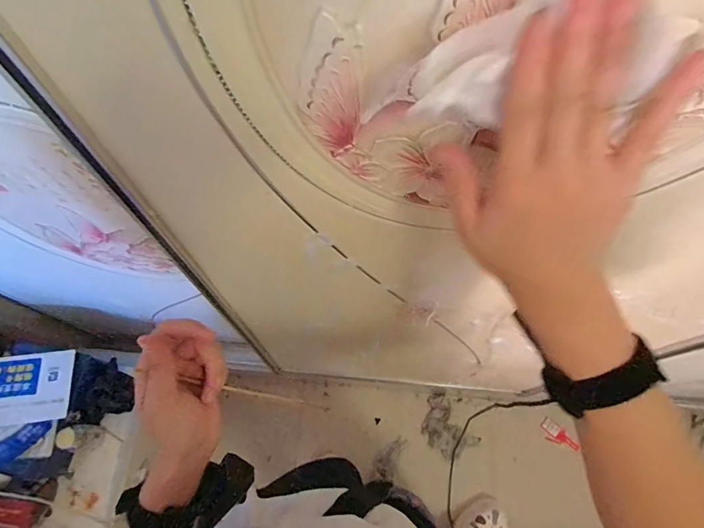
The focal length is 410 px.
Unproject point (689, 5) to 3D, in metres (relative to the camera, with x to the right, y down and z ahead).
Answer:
(0.143, -0.111, 0.186)

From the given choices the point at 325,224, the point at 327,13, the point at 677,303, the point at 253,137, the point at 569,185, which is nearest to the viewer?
the point at 327,13

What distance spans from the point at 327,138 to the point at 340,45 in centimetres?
6.9

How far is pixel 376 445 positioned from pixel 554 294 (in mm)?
1185

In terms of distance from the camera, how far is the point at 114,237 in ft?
1.809

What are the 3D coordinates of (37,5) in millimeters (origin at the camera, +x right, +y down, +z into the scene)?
(-168, -138, 207)

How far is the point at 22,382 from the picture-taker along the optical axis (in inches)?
30.34

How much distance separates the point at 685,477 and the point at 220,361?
5.411ft

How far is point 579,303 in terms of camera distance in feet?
0.864

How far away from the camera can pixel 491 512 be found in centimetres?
120.5

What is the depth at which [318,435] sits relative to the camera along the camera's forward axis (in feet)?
4.305

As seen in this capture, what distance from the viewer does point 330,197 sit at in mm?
336

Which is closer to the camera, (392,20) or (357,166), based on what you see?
(392,20)

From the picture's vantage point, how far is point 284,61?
212 millimetres

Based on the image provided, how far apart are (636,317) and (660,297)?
6.0 cm

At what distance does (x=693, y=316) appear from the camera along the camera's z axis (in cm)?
51.4

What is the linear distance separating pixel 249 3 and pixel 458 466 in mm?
1368

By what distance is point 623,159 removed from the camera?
22.2cm

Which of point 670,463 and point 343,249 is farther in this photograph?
point 670,463

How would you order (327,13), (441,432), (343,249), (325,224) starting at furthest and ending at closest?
(441,432) > (343,249) > (325,224) > (327,13)

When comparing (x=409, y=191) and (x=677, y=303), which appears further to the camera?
(x=677, y=303)

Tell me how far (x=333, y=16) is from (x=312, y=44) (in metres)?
0.017

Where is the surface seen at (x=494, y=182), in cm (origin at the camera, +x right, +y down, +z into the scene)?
(7.9, -4.6, 23.6)
